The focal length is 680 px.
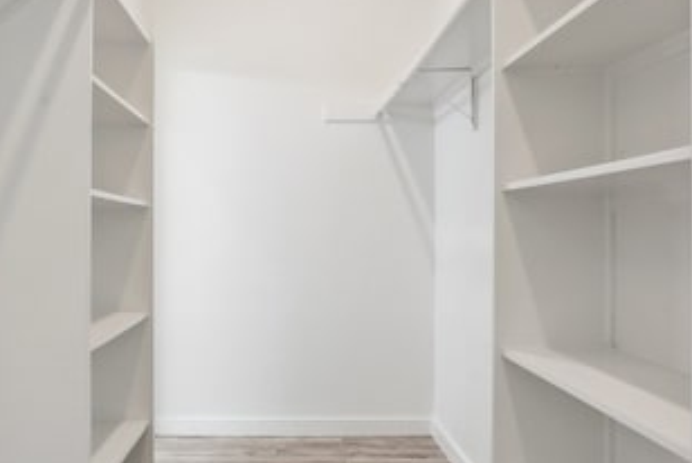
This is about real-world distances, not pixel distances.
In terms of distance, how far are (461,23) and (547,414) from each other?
4.04 ft

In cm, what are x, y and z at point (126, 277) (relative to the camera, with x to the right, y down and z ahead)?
(-80, 17, 243)

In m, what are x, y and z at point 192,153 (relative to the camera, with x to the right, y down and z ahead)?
(-0.83, -0.42, 3.60)

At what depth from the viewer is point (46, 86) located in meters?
1.62

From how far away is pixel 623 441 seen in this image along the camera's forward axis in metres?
1.64

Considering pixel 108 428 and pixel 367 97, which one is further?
pixel 367 97

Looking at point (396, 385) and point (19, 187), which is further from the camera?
point (396, 385)

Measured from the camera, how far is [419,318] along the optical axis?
3.69 meters

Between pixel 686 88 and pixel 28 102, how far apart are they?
1.48 meters

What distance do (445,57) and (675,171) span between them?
1.65 m

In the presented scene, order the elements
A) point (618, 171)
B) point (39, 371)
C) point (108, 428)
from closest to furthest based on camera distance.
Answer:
1. point (618, 171)
2. point (39, 371)
3. point (108, 428)

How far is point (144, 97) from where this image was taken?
7.96 feet

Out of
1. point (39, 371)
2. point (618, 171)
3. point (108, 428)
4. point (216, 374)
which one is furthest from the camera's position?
point (216, 374)

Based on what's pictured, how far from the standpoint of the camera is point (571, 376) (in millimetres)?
1405

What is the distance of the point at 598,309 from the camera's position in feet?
5.66

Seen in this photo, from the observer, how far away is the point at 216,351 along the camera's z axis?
11.8 ft

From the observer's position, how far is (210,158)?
11.8ft

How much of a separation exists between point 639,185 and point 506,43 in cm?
49

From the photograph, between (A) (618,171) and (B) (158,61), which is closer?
(A) (618,171)

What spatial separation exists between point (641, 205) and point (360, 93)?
228cm

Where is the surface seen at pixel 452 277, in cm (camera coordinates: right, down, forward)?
(51, 22, 334)

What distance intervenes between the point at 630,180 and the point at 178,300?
8.91 feet

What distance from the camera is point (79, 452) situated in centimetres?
160
